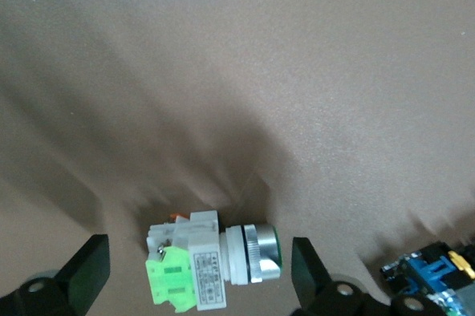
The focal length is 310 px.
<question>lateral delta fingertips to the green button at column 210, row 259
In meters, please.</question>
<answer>right 0.006m</answer>
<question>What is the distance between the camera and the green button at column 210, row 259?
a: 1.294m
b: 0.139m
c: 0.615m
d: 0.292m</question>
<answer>b</answer>
